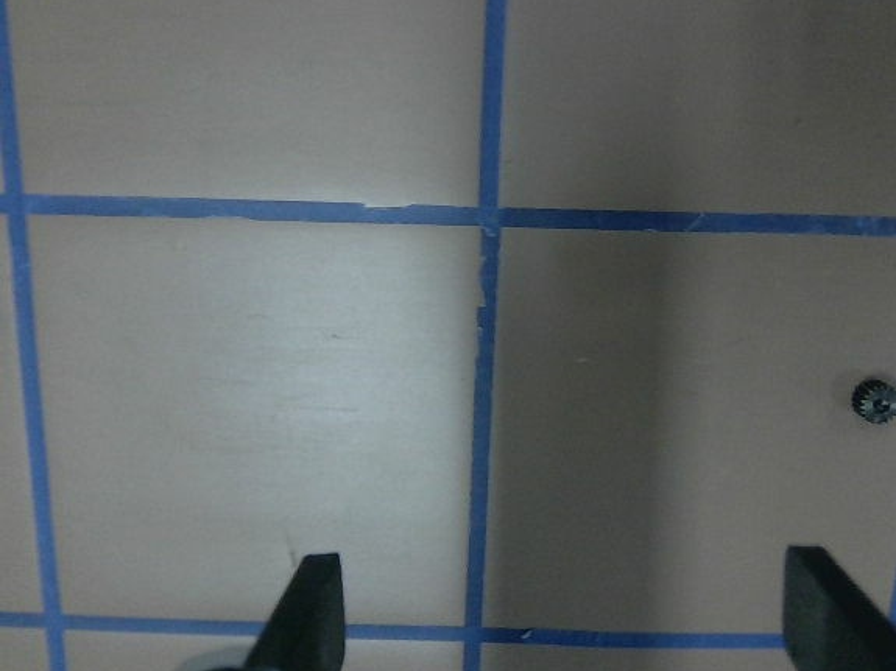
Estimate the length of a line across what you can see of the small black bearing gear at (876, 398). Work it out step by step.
Actual size ≈ 2.2 cm
Endpoints: (866, 420), (885, 383)
Size in the image = √((885 - 866)² + (420 - 383)²) = 42 px
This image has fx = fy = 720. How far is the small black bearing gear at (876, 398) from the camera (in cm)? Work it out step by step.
Depth = focal length × actual size / size in the image = 720 × 2.2 / 42 = 37.7 cm
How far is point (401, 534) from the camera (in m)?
0.403
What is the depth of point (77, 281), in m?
0.372
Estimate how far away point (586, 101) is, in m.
0.352
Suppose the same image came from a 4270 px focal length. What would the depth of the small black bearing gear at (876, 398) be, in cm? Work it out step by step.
Depth = focal length × actual size / size in the image = 4270 × 2.2 / 42 = 223.7 cm
